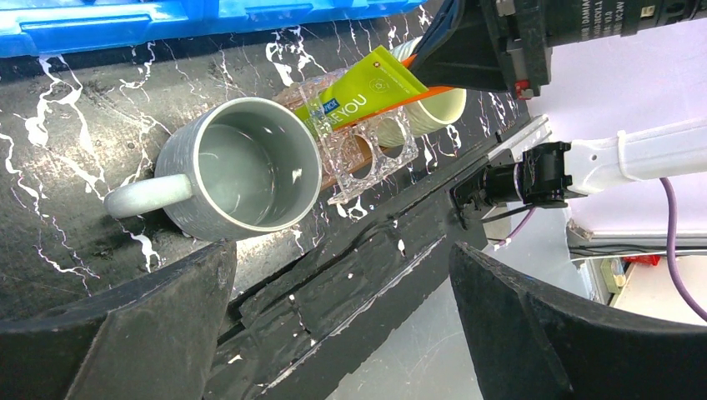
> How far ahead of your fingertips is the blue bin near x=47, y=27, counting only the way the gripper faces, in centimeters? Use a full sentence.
Counting only the direction the gripper points, the blue bin near x=47, y=27 is ahead of the jaw tips by 14.2 cm.
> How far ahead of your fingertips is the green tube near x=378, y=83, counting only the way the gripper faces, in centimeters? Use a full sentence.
Counting only the direction the gripper points, the green tube near x=378, y=83 is ahead of the jaw tips by 13.5 cm.
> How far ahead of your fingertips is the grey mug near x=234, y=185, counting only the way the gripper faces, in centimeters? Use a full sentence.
Counting only the direction the gripper points, the grey mug near x=234, y=185 is ahead of the jaw tips by 12.6 cm.
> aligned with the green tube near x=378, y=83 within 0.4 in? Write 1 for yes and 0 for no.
0
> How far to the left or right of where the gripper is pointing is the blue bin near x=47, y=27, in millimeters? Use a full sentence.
The horizontal offset in the image from the tool tip to the blue bin near x=47, y=27 is 182 mm left.
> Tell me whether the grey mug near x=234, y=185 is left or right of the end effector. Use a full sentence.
To bring the tool in line with the grey mug near x=234, y=185, nudge it left.
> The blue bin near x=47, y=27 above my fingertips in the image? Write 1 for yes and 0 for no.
1.
